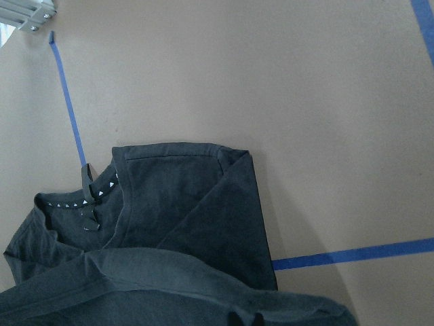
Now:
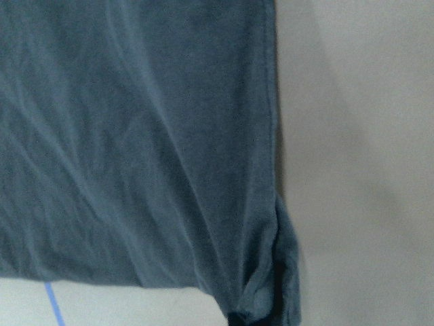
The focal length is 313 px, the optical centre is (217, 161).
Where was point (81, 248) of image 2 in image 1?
out of view
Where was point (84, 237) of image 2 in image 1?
out of view
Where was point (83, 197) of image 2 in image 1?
out of view
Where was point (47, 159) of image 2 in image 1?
out of view
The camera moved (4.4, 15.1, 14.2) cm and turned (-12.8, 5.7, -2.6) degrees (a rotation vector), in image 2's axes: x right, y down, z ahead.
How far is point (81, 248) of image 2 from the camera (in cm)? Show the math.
In image 1: out of view, so can't triangulate
Depth ≈ 25.7 cm
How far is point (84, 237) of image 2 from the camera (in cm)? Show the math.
In image 1: out of view, so can't triangulate
Depth ≈ 25.2 cm
